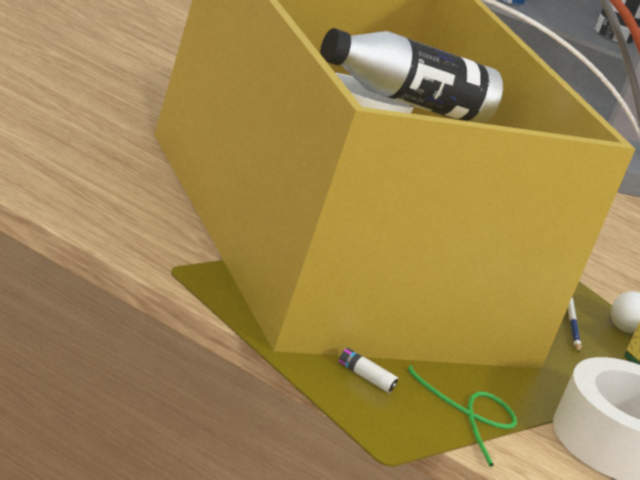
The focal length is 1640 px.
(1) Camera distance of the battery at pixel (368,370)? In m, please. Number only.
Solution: 1.32
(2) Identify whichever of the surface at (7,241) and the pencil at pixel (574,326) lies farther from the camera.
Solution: surface at (7,241)
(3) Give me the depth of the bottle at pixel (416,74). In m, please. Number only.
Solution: 1.42
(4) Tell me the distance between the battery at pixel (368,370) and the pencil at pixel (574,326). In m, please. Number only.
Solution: 0.28
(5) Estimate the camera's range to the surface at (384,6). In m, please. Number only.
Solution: 1.63
